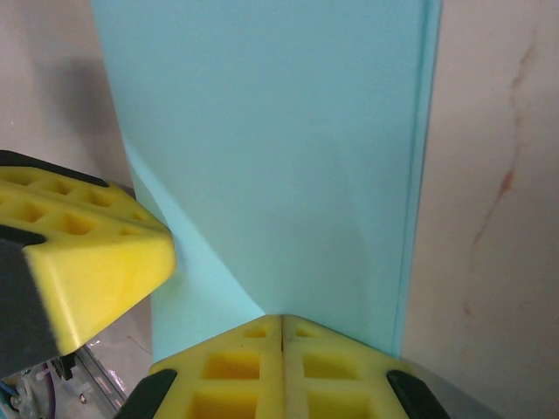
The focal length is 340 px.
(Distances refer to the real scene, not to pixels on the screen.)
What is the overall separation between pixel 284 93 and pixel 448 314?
0.179 feet

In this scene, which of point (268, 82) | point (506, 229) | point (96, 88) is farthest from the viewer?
point (96, 88)

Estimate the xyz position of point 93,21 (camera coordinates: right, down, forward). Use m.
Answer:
(-0.066, -0.068, 0.123)

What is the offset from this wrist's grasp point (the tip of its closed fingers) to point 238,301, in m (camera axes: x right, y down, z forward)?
(-0.013, -0.005, 0.013)

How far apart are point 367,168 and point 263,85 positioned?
0.102 feet

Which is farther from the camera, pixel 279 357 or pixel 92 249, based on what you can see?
pixel 92 249

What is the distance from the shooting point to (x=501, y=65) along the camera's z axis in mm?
47

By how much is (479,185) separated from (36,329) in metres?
0.109

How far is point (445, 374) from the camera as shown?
0.065 meters

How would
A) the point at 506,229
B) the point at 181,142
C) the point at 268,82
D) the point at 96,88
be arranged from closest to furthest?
the point at 506,229
the point at 268,82
the point at 181,142
the point at 96,88

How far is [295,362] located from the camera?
6.7cm

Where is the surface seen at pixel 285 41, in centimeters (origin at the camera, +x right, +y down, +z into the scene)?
(0.2, -3.5, 7.0)

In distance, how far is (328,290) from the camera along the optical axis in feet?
0.263

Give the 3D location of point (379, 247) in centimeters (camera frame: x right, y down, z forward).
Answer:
(2.0, 0.8, 6.8)

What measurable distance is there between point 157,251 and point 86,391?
29.1cm

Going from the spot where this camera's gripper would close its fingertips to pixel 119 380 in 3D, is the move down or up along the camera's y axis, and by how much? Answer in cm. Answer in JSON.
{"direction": "down", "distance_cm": 8.3}

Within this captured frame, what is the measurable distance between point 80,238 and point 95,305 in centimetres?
2.0

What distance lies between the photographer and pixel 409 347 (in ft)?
0.228

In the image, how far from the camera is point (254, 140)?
84 mm

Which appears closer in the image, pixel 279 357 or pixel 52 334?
pixel 279 357

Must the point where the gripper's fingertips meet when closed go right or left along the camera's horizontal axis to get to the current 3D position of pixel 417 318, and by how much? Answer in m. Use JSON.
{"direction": "right", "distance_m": 0.026}

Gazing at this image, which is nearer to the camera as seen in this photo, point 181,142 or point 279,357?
point 279,357

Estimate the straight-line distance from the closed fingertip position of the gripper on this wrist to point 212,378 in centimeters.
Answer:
2.8

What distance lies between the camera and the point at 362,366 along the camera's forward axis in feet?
0.217

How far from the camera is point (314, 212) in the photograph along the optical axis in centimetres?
7.7

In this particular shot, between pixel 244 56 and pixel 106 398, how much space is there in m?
0.297

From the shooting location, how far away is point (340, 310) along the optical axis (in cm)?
7.9
